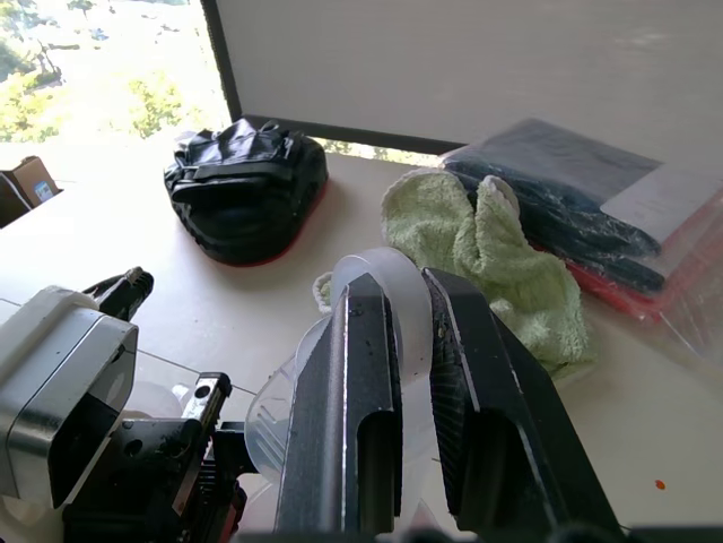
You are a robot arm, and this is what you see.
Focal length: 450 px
Query: What is the true 3D distance from the spot at pixel (550, 268) to the spot at pixel (10, 417)?
Result: 382 millimeters
Query: the camera and the spot at pixel (550, 268) less than 500 millimeters apart? Write 1 for yes and 0 for no.
Result: 1
Query: Could you estimate how much farther the spot at pixel (223, 140) is from the camera than the spot at pixel (543, 275)?
Result: 161 millimeters
Query: How far does the camera sit from the spot at pixel (205, 299)?
Result: 447 millimeters
Query: depth from camera for the spot at pixel (644, 268)
Result: 368 millimeters
